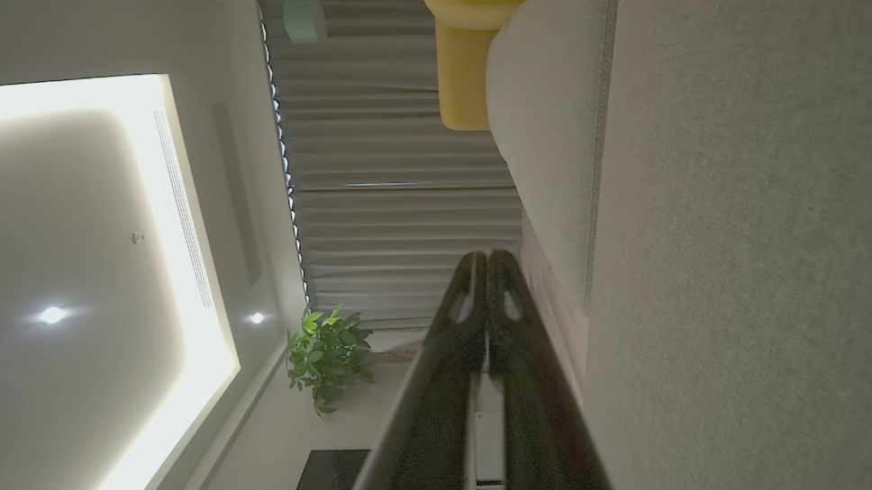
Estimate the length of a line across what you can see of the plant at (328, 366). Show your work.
True size ≈ 69.8 cm
Opposite edges: (326, 318), (331, 411)
Apparent size = sqrt((331 - 326)^2 + (411 - 318)^2) = 93 px
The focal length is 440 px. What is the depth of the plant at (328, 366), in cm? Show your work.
Depth = focal length * true size / apparent size = 440 * 69.8 / 93 = 330.2 cm
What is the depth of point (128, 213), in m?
2.515
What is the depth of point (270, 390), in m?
3.436
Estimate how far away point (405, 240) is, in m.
3.941
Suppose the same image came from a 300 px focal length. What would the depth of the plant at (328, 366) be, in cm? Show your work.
Depth = focal length * true size / apparent size = 300 * 69.8 / 93 = 225.2 cm
